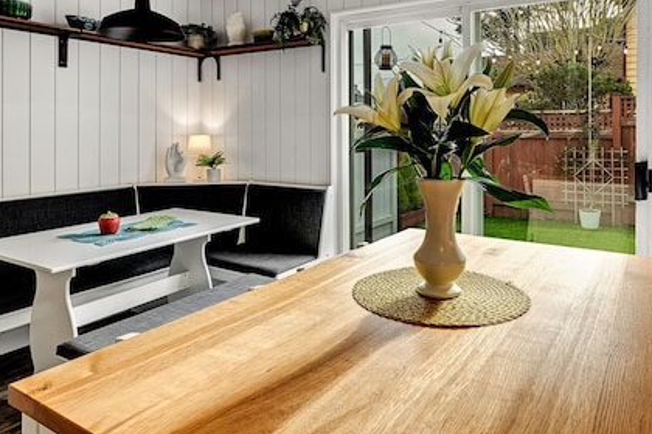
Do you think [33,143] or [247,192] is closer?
[33,143]

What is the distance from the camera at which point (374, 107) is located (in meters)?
1.14

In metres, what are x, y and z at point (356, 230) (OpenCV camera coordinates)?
(0.22, 0.09, 3.77)

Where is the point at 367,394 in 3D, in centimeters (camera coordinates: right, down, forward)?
(6, 25, 77)

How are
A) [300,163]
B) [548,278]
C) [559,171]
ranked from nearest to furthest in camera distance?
[548,278], [559,171], [300,163]

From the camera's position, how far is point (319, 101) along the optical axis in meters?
3.72

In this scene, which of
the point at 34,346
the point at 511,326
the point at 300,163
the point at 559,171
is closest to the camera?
the point at 511,326

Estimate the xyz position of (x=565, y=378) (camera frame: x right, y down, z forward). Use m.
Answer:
(0.37, 0.25, 0.79)

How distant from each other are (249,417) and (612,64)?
2733mm

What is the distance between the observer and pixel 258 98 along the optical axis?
4042mm

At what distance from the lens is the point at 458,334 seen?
987 mm

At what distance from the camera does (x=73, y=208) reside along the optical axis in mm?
3412

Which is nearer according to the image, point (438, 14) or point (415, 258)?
point (415, 258)

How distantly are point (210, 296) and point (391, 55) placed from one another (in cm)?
211

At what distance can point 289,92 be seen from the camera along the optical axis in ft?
12.7

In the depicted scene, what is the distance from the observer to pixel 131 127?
3.88 m

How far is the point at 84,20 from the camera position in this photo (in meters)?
3.32

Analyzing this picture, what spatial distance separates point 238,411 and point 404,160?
2.58 ft

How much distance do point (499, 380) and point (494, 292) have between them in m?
0.44

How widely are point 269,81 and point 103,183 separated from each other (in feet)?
4.51

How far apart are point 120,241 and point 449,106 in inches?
74.1

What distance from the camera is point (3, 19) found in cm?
297
